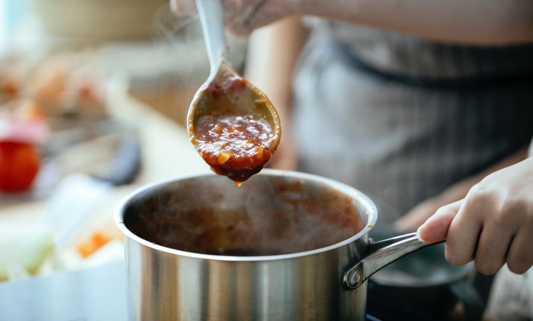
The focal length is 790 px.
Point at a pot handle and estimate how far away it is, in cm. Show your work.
Pixel: (381, 257)
Edges: (342, 281), (443, 241)
Size in pixels = sqrt((443 - 342)**2 + (281 - 241)**2) = 109 px
Physical size ~ 7.2 cm
Distance from the camera = focal length * physical size / size in pixels = 790 * 7.2 / 109 = 52.2 cm
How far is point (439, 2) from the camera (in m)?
0.698
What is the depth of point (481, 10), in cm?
71.1
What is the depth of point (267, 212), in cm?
66.2
